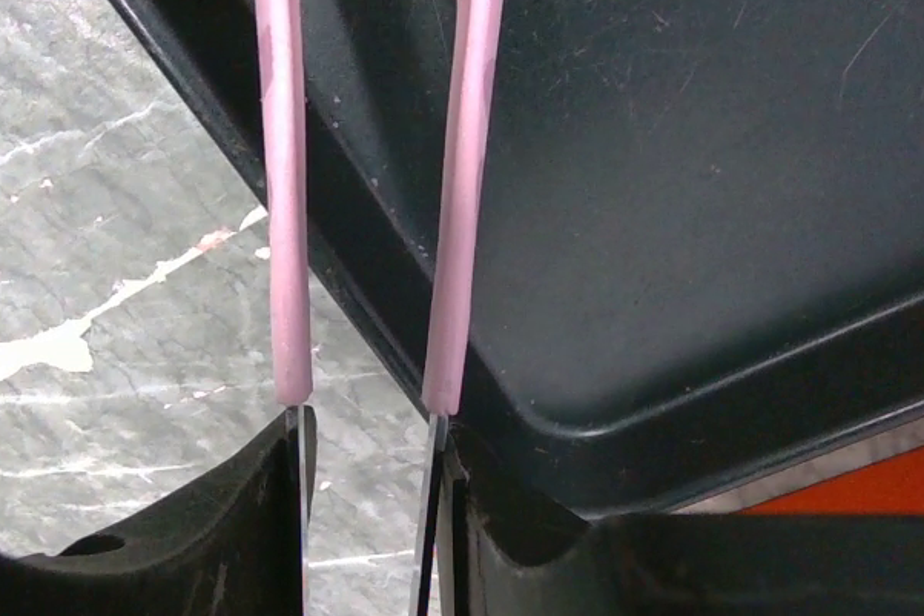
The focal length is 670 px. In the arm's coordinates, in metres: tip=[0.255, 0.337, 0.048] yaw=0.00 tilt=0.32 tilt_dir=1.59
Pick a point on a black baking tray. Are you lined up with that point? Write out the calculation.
Black baking tray: pixel (755, 277)
Going straight down, the gripper lands at: (380, 337)
Offset right in the image ≈ 0.097 m
Offset up in the image ≈ 0.018 m
Image right, in the arm's axes = (cos(yaw), sin(yaw)) = (cos(0.00), sin(0.00)) = (1.000, 0.000)
Image up, in the arm's axes = (-sin(yaw), cos(yaw)) = (0.000, 1.000)
Move = offset right × image right + offset up × image up = 0.097 × (1.000, 0.000) + 0.018 × (0.000, 1.000) = (0.097, 0.018) m
Target = tip + move = (0.255, 0.337) + (0.097, 0.018) = (0.352, 0.355) m
Distance to move = √(0.097² + 0.018²) = 0.099 m
Lined up (within 0.02 m)? 0.099 ≥ 0.02, so no
